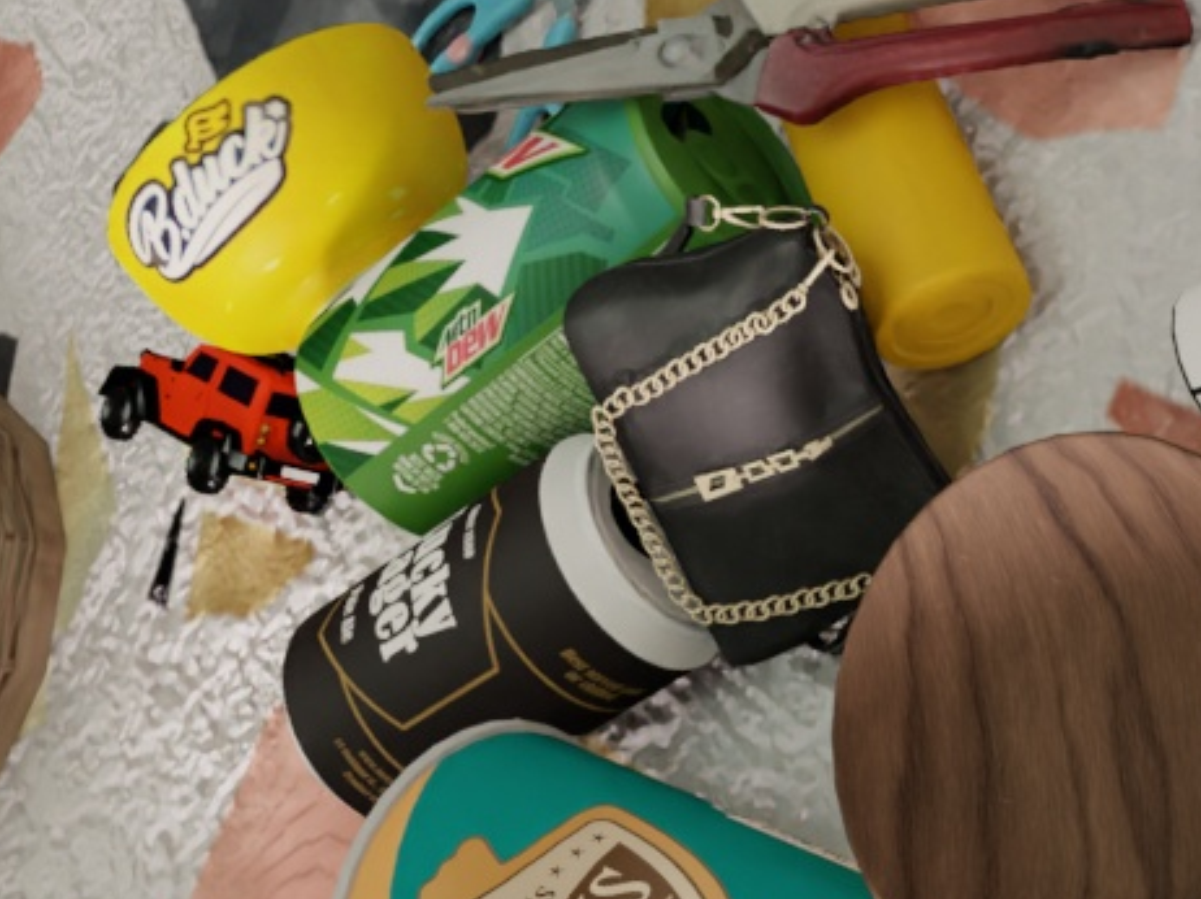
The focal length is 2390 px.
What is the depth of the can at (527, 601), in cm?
66.9
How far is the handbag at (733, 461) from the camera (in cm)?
60.3
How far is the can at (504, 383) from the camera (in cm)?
68.3
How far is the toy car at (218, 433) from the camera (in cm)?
80.8
